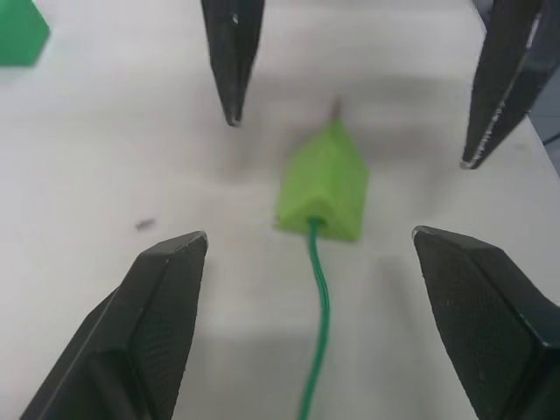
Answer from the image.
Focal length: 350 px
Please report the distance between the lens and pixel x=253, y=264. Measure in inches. Approx. 4.6 in.
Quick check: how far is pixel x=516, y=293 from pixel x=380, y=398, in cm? Approx. 5.0 cm.
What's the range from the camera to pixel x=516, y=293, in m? Approx. 0.063 m.
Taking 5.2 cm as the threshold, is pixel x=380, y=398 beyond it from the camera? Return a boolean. True
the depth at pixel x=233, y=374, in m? Approx. 0.098 m.
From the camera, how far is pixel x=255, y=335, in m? Approx. 0.105 m.
